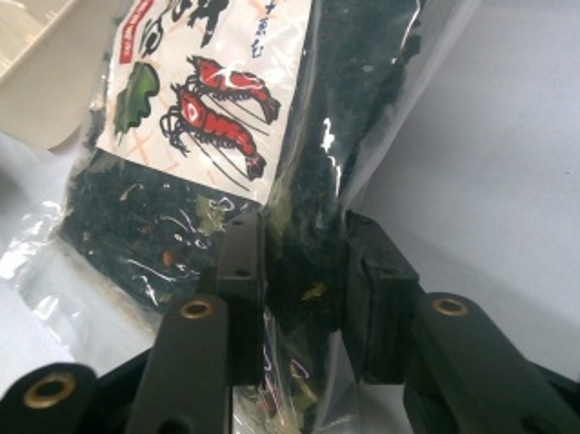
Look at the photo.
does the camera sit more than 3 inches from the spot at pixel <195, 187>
Yes.

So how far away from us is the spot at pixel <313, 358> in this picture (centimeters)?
8 centimeters.

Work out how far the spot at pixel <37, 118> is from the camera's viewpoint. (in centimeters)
21 centimeters.

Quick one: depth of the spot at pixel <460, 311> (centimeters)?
7 centimeters.

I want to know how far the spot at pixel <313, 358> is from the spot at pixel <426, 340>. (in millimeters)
27 millimeters.

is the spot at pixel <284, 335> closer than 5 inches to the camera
Yes.

